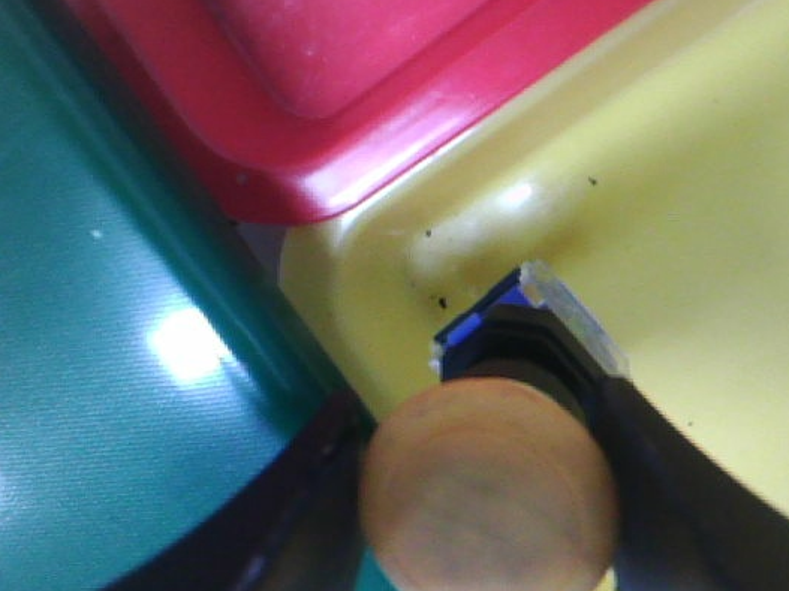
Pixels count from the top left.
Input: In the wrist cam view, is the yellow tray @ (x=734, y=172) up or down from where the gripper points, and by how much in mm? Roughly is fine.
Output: 21 mm up
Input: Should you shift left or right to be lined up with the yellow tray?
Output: right
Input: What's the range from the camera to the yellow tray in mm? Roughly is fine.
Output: 187 mm
